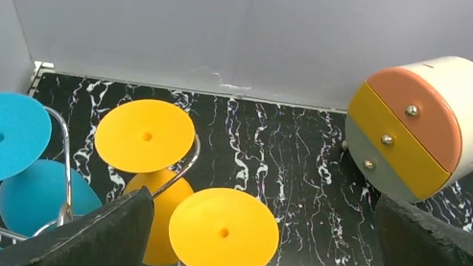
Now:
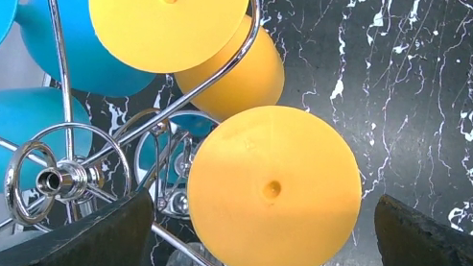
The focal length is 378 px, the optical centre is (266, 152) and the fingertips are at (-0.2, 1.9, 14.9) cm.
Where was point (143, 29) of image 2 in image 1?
[130, 152]
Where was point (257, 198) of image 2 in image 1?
[214, 238]
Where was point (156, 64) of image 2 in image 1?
[134, 167]
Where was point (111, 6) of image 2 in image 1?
[111, 142]
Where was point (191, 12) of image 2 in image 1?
[157, 145]
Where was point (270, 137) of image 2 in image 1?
[217, 205]
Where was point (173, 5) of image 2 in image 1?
[147, 142]
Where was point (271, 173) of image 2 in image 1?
[221, 225]
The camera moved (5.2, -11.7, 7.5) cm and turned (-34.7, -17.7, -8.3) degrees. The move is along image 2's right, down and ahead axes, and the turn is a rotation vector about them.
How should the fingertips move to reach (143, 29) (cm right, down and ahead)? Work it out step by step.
Same point in image 1: (130, 152)
Lens distortion: small
Corrected for the turn = (130, 152) rotated by (34.7, 17.7, 8.3) degrees = (260, -117)
Disparity in y = -117 - 29 = -146 px
Pixels from centre = -117 - 152 = -269 px
Depth = (focal length · move down - pixels from centre · move ahead) / disparity = (378 · (-11.7) - (-269) · 7.5) / (-146) = (-4422.6 - (-2017.5)) / (-146) = -2405.1 / (-146) = 16.5 cm
Right of the camera = (x - centre x) · depth / focal length = (143 - 266) · 16.5 / 378 = -5.4 cm
Down from the camera = (y - centre y) · depth / focal length = (29 - 152) · 16.5 / 378 = -5.4 cm
Offset = (right, down, depth) - fingertips = (-5.4, -5.4, 16.5) - (-0.2, 1.9, 14.9) = (-5.2, -7.3, 1.6) cm
If I closed now, would that point be between the fingertips? no
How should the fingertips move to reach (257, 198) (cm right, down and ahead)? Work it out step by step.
Same point in image 1: (214, 238)
Lens distortion: small
Corrected for the turn = (214, 238) rotated by (34.7, 17.7, 8.3) degrees = (341, -1)
Disparity in y = -1 - 198 = -199 px
Pixels from centre = -1 - 152 = -153 px
Depth = (focal length · move down - pixels from centre · move ahead) / disparity = (378 · (-11.7) - (-153) · 7.5) / (-199) = (-4422.6 - (-1147.5)) / (-199) = -3275.1 / (-199) = 16.5 cm
Right of the camera = (x - centre x) · depth / focal length = (257 - 266) · 16.5 / 378 = -0.4 cm
Down from the camera = (y - centre y) · depth / focal length = (198 - 152) · 16.5 / 378 = 2.0 cm
Offset = (right, down, depth) - fingertips = (-0.4, 2.0, 16.5) - (-0.2, 1.9, 14.9) = (-0.2, 0.1, 1.6) cm
If I closed now, would that point be between the fingertips? maybe
